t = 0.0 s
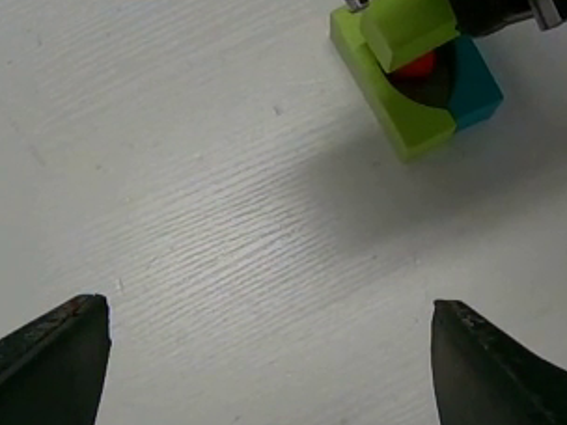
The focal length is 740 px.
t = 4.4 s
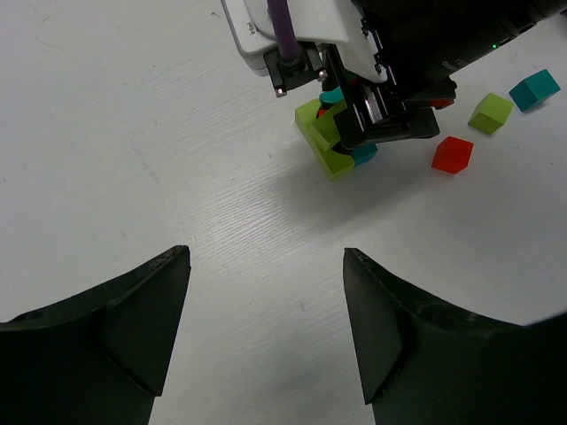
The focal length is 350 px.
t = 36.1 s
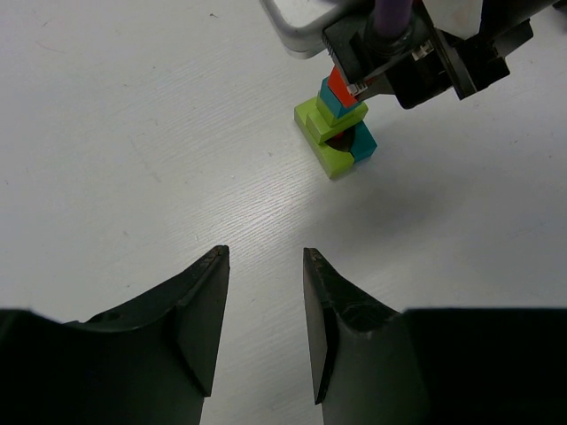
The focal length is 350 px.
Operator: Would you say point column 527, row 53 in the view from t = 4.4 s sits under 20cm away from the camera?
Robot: No.
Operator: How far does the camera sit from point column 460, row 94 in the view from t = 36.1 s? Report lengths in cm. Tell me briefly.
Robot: Approximately 13.6cm.
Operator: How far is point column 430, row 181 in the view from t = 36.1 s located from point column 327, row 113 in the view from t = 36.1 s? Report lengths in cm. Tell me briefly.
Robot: ~13.1cm
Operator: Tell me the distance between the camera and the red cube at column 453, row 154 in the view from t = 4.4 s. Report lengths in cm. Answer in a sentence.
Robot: The depth is 32.2cm.
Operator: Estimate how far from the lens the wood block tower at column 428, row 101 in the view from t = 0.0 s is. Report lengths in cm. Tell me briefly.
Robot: Depth: 33.1cm.
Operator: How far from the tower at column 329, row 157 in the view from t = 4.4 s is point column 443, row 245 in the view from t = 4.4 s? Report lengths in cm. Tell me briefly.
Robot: Around 13.8cm.
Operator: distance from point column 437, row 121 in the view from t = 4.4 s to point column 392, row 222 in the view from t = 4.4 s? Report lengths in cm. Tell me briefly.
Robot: Around 11.7cm, point to point.
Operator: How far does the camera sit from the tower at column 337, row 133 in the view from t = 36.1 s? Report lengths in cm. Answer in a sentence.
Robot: I'd estimate 32.9cm.
